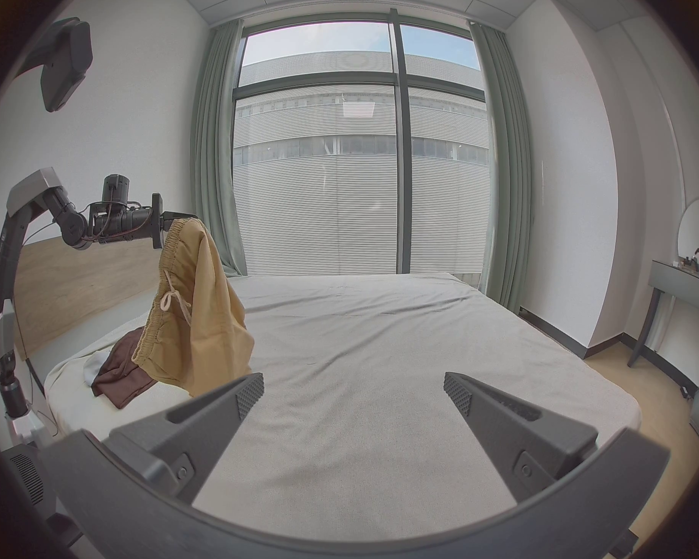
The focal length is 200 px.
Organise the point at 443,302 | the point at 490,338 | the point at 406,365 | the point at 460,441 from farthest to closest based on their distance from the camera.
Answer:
the point at 443,302, the point at 490,338, the point at 406,365, the point at 460,441

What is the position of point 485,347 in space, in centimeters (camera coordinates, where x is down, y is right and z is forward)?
(22.3, 44.1, 54.3)

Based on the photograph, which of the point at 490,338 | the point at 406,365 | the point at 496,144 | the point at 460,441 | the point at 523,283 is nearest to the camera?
the point at 460,441

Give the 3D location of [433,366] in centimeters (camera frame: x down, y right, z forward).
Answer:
(24.2, 23.2, 49.5)

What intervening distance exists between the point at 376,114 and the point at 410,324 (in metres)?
1.60

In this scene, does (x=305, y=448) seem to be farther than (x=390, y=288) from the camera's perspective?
No

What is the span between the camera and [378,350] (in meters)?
0.59

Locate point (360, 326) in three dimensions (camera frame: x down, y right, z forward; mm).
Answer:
(178, 43, 737)

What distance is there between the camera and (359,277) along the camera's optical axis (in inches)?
55.16

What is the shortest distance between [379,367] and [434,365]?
0.15 metres

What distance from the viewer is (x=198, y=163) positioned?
115.5 cm

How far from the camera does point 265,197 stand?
57.49 inches

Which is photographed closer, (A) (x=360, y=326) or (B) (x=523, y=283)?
(A) (x=360, y=326)

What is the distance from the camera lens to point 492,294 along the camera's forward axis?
141.7 cm

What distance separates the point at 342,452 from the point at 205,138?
195.5 cm

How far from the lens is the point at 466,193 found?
134.0 centimetres

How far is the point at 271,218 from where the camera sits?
1.51 metres

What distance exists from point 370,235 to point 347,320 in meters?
0.95

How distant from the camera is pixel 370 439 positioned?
31.1 cm

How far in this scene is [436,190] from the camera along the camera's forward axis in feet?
4.42

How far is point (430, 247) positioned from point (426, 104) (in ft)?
3.87

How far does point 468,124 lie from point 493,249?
1.07 meters

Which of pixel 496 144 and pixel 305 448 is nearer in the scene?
pixel 305 448
